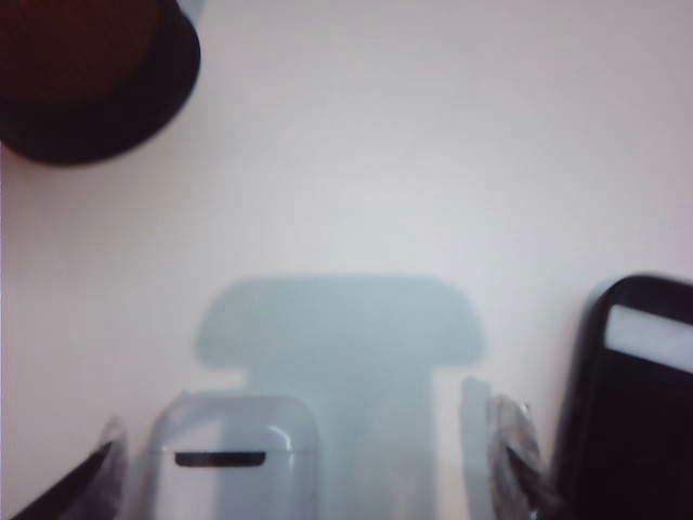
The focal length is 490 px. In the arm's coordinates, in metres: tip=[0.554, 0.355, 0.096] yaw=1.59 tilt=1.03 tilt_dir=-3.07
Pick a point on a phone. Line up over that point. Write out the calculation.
Phone: at (624, 452)
Going straight down, the gripper lands at: (333, 468)
Error right in the image: about 0.072 m
Error up in the image: about 0.004 m
Image right, in the arm's axes = (cos(yaw), sin(yaw)) = (cos(1.59), sin(1.59)) = (-0.019, 1.000)
Image up, in the arm's axes = (-sin(yaw), cos(yaw)) = (-1.000, -0.019)
Move = error right * image right + error up * image up = 0.072 * (-0.019, 1.000) + 0.004 * (-1.000, -0.019) = (-0.005, 0.072) m
New position = tip + move = (0.554, 0.355) + (-0.005, 0.072) = (0.549, 0.427) m
Distance to move = sqrt((-0.005)^2 + 0.072^2) = 0.072 m
Lined up before the move (within 0.02 m)? 0.072 >= 0.02, so no
